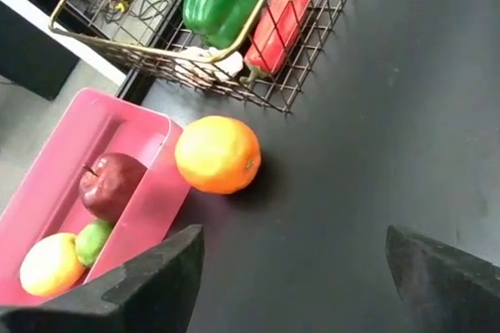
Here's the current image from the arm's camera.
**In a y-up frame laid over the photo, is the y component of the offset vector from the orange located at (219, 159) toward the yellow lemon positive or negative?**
Negative.

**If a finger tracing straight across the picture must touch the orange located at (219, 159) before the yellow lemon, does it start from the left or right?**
Right.

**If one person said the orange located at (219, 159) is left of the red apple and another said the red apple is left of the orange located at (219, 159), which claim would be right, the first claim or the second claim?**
The second claim.

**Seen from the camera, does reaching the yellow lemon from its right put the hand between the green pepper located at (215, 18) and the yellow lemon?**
Yes.

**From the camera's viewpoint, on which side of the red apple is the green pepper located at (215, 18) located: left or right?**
Right.

